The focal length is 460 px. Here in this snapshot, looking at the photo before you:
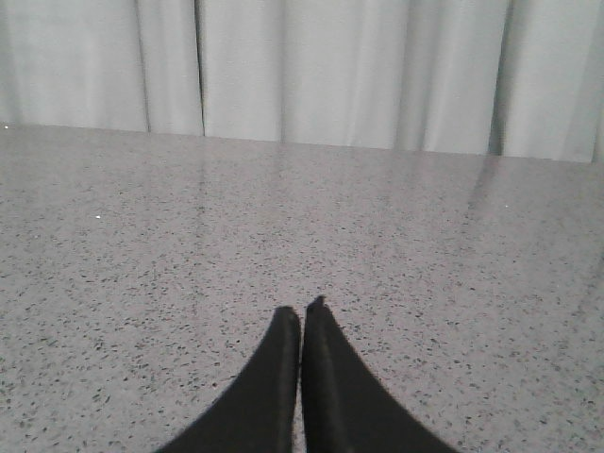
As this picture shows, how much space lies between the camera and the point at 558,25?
1.955ft

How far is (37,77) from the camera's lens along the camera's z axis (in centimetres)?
59.5

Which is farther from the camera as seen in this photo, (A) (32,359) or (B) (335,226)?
(B) (335,226)

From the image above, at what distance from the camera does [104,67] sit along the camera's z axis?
0.58 metres

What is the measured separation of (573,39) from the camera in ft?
1.96

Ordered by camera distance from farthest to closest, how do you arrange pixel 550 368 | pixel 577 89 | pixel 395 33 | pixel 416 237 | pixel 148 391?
pixel 577 89
pixel 395 33
pixel 416 237
pixel 550 368
pixel 148 391

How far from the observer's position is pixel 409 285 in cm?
31.7

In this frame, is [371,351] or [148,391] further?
[371,351]

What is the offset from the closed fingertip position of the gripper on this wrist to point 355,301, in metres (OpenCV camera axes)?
(0.034, 0.026, 0.178)

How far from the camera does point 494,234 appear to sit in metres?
0.41

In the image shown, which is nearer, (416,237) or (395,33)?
(416,237)

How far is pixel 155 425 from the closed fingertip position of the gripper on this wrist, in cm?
11.8

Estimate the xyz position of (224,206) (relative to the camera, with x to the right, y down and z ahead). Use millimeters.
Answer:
(-70, -2, 416)

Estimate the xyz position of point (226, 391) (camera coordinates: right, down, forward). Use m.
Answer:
(-0.012, 0.030, 0.077)

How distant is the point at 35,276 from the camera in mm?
291

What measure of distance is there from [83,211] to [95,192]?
0.04 metres

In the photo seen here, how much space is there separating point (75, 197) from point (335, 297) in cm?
25.4

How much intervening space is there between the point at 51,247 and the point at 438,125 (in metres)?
0.49

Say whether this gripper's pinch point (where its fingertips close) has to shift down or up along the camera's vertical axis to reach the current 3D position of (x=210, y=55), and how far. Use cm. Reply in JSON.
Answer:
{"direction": "up", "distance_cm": 22.2}

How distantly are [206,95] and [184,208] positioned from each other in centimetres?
24.5

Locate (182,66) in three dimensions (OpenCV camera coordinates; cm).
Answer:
(-14.9, -17.6, 58.2)

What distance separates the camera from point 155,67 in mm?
588

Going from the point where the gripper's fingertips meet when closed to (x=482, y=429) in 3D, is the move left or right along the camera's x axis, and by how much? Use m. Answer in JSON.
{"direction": "right", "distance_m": 0.081}

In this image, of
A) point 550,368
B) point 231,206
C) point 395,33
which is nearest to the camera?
point 550,368

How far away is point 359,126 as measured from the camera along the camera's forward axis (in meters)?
0.62

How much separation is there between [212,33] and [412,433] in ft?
1.88
